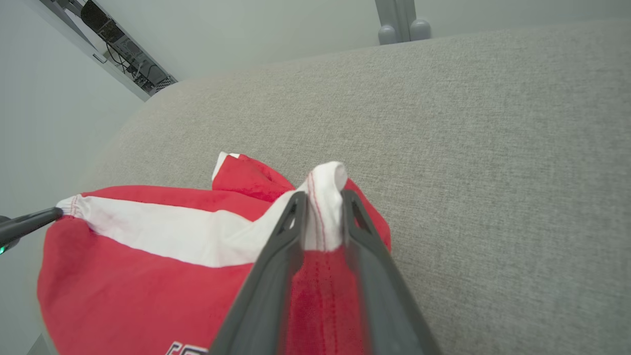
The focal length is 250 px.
Q1. Quick one: depth of the grey post at 399,19 (m)? Just the number.
A1. 0.527

Q2. Does the spot at pixel 475,77 lie farther from the camera than the spot at pixel 482,325?
A2. Yes

Q3. The spot at pixel 496,318 is how far from the camera (m)? Just the number.
A3. 0.119

